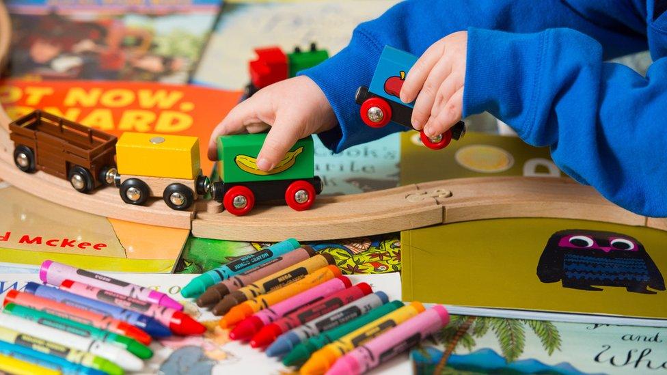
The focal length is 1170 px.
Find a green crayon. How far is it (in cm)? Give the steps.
Position in the image: (335, 335)
Opposite edges: (282, 362), (401, 302)
Size in pixels = sqrt((401 - 282)^2 + (362 - 302)^2) = 133 px
Physical size ≈ 7.9 cm
Distance = focal length * physical size / size in pixels = 1170 * 7.9 / 133 = 69.5 cm
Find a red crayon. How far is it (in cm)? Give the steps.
Position in the image: (138, 306)
Opposite edges: (61, 283), (205, 330)
Size in pixels = sqrt((205 - 61)^2 + (330 - 283)^2) = 151 px
Physical size ≈ 9.2 cm
Distance = focal length * physical size / size in pixels = 1170 * 9.2 / 151 = 71.3 cm
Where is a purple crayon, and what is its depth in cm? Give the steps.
Position in the image: (102, 282)
Opposite edges: (39, 267), (182, 305)
Size in pixels = sqrt((182 - 39)^2 + (305 - 267)^2) = 148 px
Physical size ≈ 9.3 cm
Distance = focal length * physical size / size in pixels = 1170 * 9.3 / 148 = 73.5 cm
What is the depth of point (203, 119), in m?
1.004
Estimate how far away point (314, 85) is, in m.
0.841
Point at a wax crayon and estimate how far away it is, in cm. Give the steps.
Position in the image: (78, 329)
Opposite edges: (5, 306), (152, 352)
Size in pixels = sqrt((152 - 5)^2 + (352 - 306)^2) = 154 px
Physical size ≈ 9.1 cm
Distance = focal length * physical size / size in pixels = 1170 * 9.1 / 154 = 69.1 cm
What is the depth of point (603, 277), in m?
0.784
